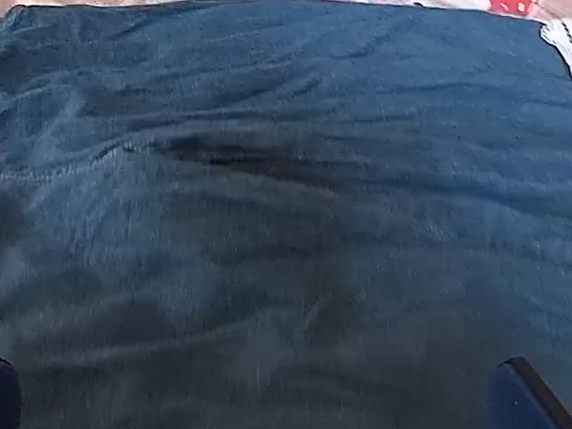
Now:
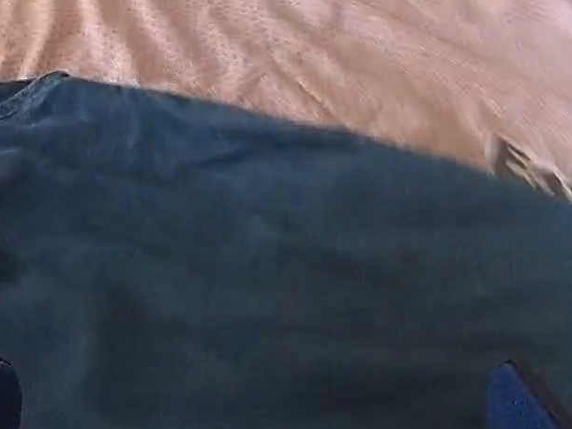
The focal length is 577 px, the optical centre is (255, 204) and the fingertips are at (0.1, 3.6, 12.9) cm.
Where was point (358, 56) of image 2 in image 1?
out of view
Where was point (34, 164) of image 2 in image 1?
[20, 45]
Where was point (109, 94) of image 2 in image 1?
[56, 11]
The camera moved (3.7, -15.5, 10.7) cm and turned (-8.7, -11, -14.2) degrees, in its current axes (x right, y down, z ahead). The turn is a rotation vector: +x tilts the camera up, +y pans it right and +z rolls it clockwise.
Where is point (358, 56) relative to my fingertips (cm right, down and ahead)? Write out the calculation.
In image 1: out of view, so can't triangulate
Depth ≈ 27.8 cm
Right of the camera ≈ 5.2 cm
Down from the camera ≈ -7.4 cm
Offset = (right, down, depth) - fingertips = (5.2, -7.4, 27.8) - (0.1, 3.6, 12.9) = (5.1, -11.0, 14.9) cm
Between the fingers? no
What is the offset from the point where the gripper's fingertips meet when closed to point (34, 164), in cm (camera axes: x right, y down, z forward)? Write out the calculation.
In image 1: (20, 45)
Lens distortion: too large to triangulate
Depth ≈ 21.1 cm
Right of the camera ≈ -8.5 cm
Down from the camera ≈ -1.5 cm
Offset = (right, down, depth) - fingertips = (-8.5, -1.5, 21.1) - (0.1, 3.6, 12.9) = (-8.6, -5.1, 8.2) cm
Between the fingers? no
